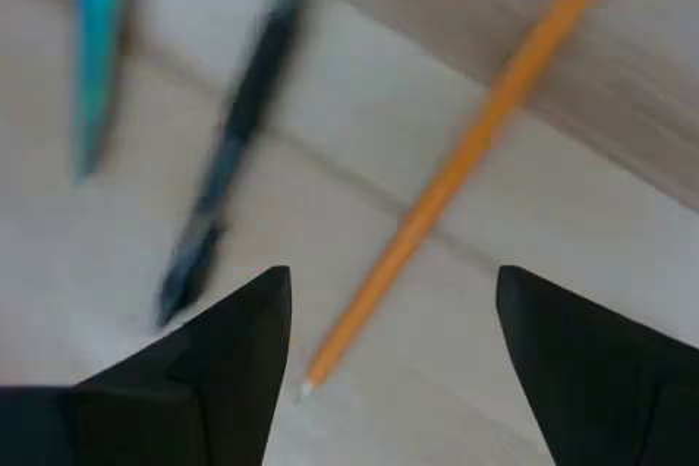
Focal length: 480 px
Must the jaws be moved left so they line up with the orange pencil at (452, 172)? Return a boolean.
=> False
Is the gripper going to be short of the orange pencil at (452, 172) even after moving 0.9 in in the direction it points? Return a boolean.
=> True
